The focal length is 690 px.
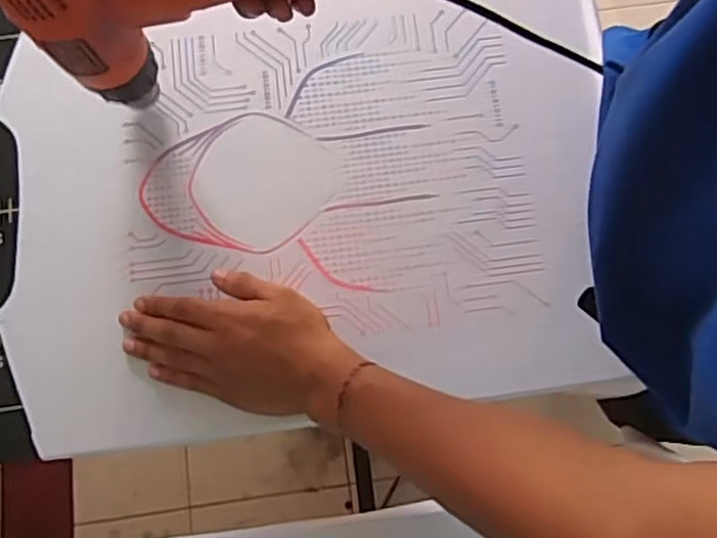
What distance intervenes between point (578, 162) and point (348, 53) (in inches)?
8.88

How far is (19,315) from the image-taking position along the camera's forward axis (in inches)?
22.48

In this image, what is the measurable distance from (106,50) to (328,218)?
8.84 inches

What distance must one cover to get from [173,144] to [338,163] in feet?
0.476

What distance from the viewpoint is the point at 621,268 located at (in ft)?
1.521

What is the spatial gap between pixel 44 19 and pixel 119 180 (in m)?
0.206

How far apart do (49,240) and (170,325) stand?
5.23 inches

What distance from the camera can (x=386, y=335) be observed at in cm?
57.5

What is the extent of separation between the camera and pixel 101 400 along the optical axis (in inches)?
22.11

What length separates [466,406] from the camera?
0.452 m

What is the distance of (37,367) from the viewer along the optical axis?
0.564m

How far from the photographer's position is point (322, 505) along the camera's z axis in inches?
56.38

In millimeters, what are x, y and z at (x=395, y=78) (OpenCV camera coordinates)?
(33, -174, 601)

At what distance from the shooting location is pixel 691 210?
39.1 cm

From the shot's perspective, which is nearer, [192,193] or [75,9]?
[75,9]

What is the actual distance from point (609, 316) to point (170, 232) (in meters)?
0.352

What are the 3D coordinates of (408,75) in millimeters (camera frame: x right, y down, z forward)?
(45, -177, 602)

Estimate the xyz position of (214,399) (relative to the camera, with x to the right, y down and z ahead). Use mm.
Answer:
(-115, 98, 566)

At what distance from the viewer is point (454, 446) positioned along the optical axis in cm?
42.6
